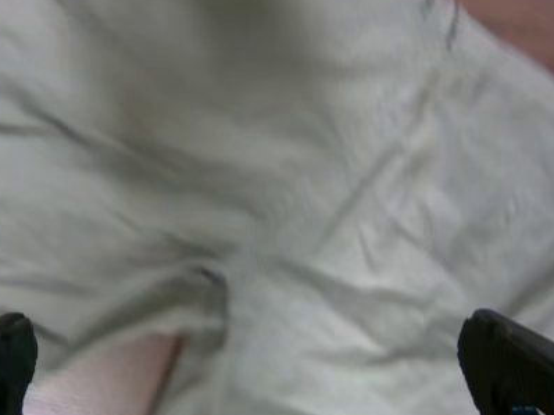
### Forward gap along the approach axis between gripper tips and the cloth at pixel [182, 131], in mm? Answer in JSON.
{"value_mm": 220}

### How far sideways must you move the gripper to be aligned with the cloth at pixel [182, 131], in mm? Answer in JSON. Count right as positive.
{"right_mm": -46}

